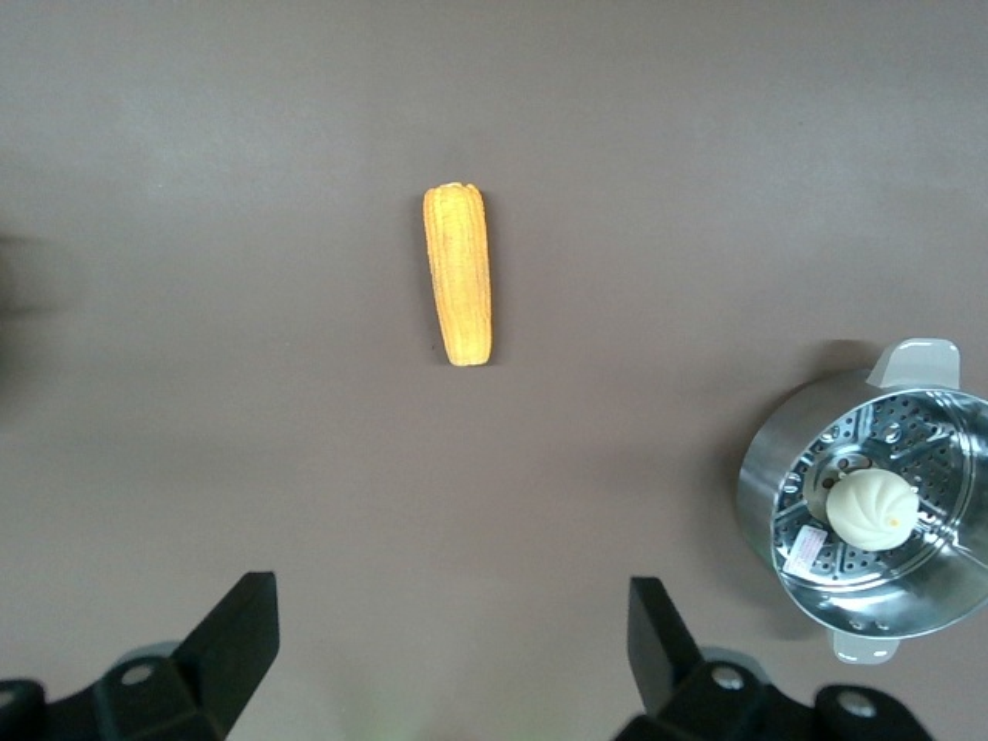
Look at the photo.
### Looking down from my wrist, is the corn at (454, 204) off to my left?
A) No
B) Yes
B) Yes

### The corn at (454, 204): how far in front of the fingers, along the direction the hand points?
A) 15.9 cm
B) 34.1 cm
B) 34.1 cm

